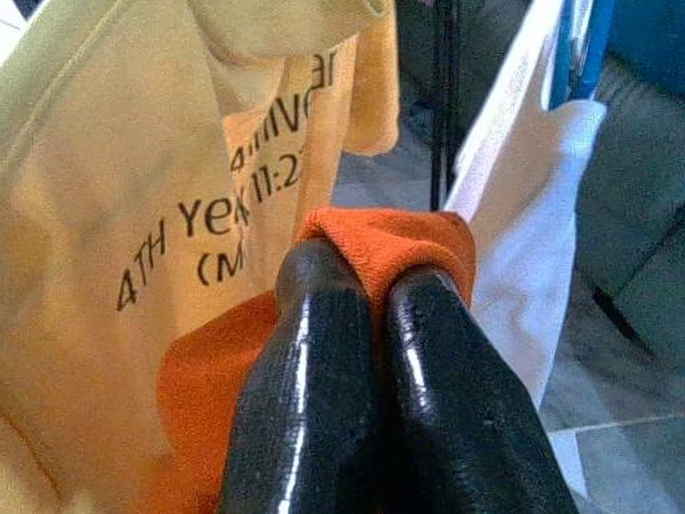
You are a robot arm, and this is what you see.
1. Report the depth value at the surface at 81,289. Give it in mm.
Looks like 190 mm.
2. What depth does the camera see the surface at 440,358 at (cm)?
Close to 6.4 cm.
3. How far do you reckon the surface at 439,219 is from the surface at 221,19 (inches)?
Just about 5.7 in.
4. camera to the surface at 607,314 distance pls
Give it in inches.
The depth is 40.3 in.
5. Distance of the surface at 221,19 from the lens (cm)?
About 20.0 cm.
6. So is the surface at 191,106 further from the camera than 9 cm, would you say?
Yes.
